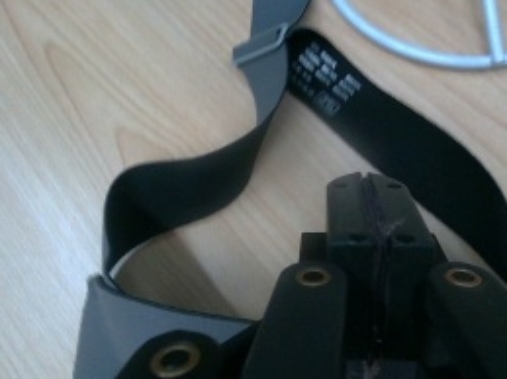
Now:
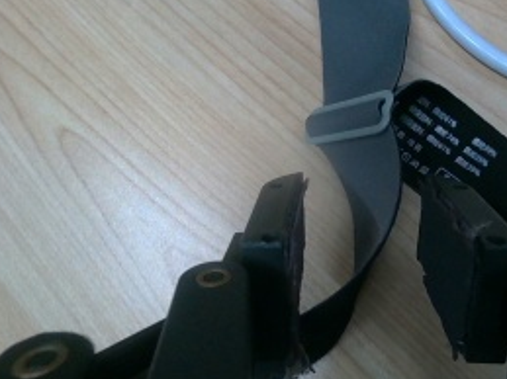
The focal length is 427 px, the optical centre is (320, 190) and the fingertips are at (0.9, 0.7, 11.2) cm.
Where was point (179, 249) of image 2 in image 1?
[128, 129]
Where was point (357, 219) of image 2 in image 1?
[259, 110]
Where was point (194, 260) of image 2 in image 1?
[139, 139]
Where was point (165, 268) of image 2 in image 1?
[115, 143]
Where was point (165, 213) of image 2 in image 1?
[121, 107]
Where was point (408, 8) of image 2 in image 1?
out of view
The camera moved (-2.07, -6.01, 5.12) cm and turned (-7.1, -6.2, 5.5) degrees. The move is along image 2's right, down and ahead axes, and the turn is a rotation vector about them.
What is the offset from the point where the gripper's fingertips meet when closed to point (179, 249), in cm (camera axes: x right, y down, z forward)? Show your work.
Same point in image 1: (128, 129)
Lens distortion: small
Without the rotation = (128, 129) rotated by (7.1, 6.2, -5.5) degrees = (170, 94)
Disparity in y = 94 - 249 = -155 px
Pixels from centre = 94 - 190 = -96 px
Depth = (focal length × move down - pixels from centre × move ahead) / disparity = (427 × (-6.01) - (-96) × 5.12) / (-155) = (-2566.27 - (-491.52)) / (-155) = -2074.75 / (-155) = 13.4 cm
Right of the camera = (x - centre x) × depth / focal length = (179 - 320) × 13.4 / 427 = -4.4 cm
Down from the camera = (y - centre y) × depth / focal length = (249 - 190) × 13.4 / 427 = 1.9 cm
Offset = (right, down, depth) - fingertips = (-4.4, 1.9, 13.4) - (0.9, 0.7, 11.2) = (-5.3, 1.2, 2.2) cm
Between the fingers? no
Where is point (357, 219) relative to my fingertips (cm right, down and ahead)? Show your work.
Same point in image 1: (259, 110)
Lens distortion: small
Without the rotation = (259, 110) rotated by (7.1, 6.2, -5.5) degrees = (294, 59)
Disparity in y = 59 - 219 = -160 px
Pixels from centre = 59 - 190 = -131 px
Depth = (focal length × move down - pixels from centre × move ahead) / disparity = (427 × (-6.01) - (-131) × 5.12) / (-160) = (-2566.27 - (-670.72)) / (-160) = -1895.55 / (-160) = 11.8 cm
Right of the camera = (x - centre x) × depth / focal length = (357 - 320) × 11.8 / 427 = 1.0 cm
Down from the camera = (y - centre y) × depth / focal length = (219 - 190) × 11.8 / 427 = 0.8 cm
Offset = (right, down, depth) - fingertips = (1.0, 0.8, 11.8) - (0.9, 0.7, 11.2) = (0.1, 0.1, 0.6) cm
Between the fingers? maybe
